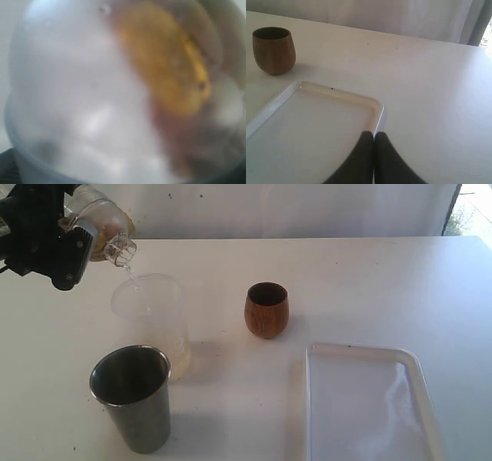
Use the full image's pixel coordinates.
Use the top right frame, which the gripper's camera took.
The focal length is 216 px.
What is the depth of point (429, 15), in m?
0.673
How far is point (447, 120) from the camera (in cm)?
38.2
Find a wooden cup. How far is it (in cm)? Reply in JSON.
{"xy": [273, 49], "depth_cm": 40.2}
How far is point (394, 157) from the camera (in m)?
0.090
